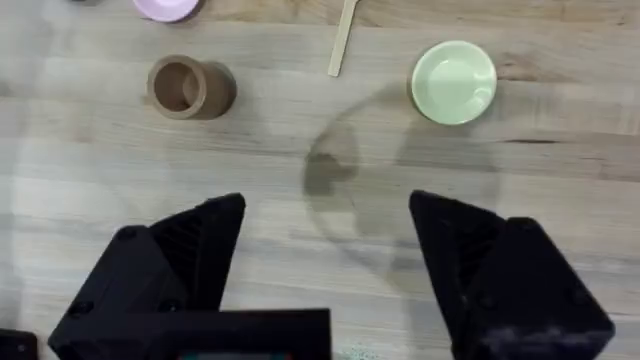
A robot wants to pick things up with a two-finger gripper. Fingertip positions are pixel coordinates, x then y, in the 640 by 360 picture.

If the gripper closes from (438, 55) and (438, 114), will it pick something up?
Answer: No

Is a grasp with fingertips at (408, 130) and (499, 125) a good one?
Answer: No

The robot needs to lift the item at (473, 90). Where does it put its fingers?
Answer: [[433, 41], [465, 126]]

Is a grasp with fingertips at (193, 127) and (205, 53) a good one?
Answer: Yes

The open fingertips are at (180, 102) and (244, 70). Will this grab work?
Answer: No

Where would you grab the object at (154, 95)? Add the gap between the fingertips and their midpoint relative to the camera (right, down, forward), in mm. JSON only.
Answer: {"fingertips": [[189, 130], [198, 49]], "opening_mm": 80, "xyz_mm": [-129, -84, 362]}

